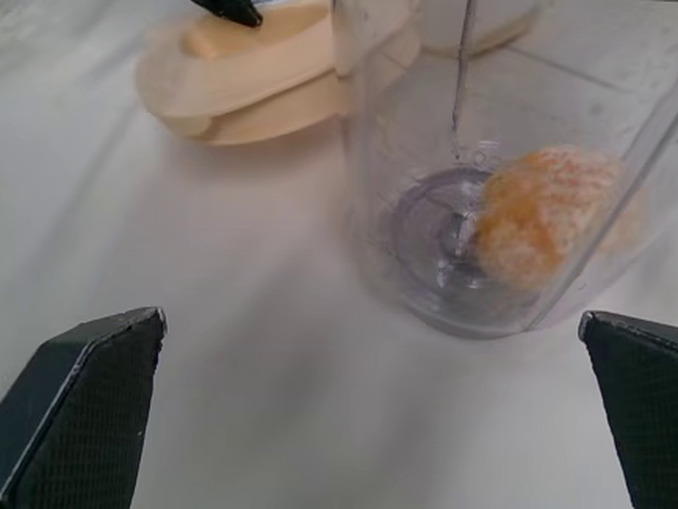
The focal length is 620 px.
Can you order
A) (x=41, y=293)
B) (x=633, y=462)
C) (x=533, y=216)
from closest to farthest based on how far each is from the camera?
1. (x=633, y=462)
2. (x=533, y=216)
3. (x=41, y=293)

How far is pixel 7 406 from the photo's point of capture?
0.064 metres

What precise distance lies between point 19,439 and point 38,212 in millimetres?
253

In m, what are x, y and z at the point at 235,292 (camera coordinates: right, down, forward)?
(-0.042, 0.016, 0.256)

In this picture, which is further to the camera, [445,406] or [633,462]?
[445,406]

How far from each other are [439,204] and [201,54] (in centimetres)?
15.2

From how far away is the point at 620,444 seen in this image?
0.091 metres

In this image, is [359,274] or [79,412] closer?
[79,412]

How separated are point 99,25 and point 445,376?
28.7 centimetres

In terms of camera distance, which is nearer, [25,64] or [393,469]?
[393,469]

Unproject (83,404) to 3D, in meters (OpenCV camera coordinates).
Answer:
(-0.029, 0.017, 0.068)

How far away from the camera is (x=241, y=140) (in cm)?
27.2

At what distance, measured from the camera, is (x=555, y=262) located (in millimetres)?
195

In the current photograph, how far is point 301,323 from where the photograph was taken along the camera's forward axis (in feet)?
0.811

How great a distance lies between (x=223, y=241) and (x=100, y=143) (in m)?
0.092

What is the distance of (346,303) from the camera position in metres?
0.252

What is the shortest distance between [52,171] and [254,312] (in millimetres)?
132

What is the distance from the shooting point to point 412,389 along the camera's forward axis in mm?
228

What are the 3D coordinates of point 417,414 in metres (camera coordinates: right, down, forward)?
(0.028, 0.058, 0.222)

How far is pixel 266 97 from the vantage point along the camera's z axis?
0.265 meters

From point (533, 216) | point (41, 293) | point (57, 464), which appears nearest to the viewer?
point (57, 464)

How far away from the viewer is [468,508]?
19.8 centimetres
